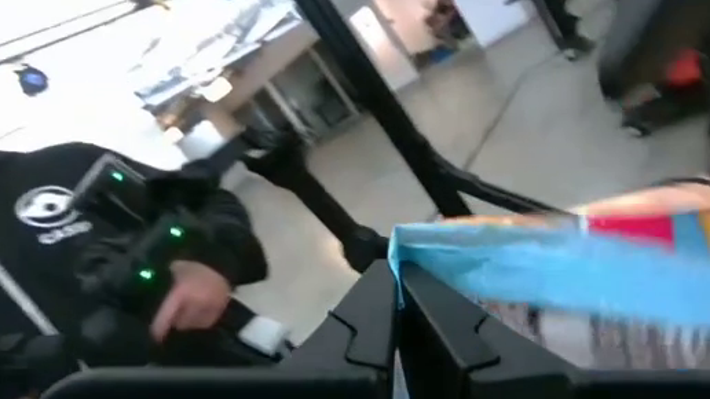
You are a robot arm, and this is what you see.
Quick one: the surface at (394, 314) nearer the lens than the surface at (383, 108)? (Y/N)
Y.
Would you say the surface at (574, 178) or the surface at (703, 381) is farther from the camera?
The surface at (574, 178).
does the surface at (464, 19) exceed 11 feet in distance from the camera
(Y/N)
Y.
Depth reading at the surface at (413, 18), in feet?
17.4 feet.
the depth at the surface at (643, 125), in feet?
8.0 feet.
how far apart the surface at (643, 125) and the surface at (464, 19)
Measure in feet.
10.8 feet.
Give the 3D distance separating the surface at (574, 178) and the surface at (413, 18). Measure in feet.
11.6 feet.
